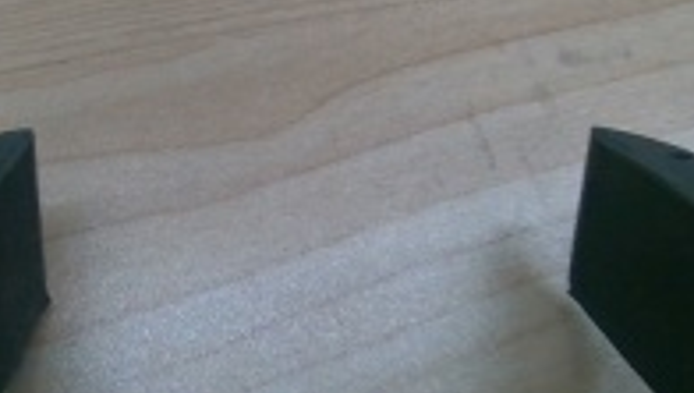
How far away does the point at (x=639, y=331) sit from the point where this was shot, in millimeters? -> 89 millimeters
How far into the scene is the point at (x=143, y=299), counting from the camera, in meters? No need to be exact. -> 0.10 meters
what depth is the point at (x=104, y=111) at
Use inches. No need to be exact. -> 4 inches
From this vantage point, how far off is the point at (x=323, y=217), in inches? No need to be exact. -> 4 inches
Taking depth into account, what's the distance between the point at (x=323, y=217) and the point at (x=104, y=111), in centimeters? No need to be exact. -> 4 centimeters
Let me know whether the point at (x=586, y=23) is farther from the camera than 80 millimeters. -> yes
